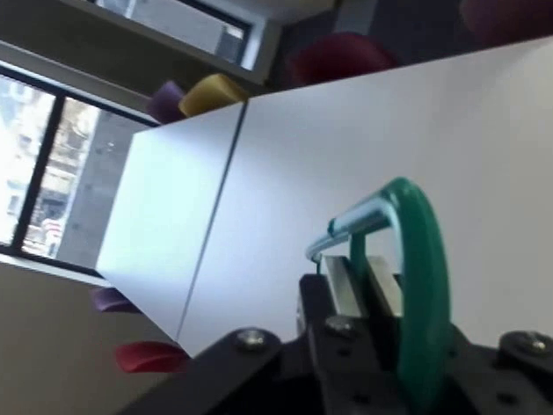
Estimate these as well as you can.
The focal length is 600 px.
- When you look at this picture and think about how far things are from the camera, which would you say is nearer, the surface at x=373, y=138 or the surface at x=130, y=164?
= surface at x=373, y=138
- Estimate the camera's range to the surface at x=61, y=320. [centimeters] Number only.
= 332
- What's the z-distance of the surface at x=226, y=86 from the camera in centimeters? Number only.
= 195
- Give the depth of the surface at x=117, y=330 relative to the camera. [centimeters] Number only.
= 347
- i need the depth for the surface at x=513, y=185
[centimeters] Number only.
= 81
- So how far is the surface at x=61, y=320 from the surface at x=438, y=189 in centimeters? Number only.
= 288
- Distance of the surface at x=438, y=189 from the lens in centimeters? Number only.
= 93
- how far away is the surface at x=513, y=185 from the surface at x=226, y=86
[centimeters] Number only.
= 129
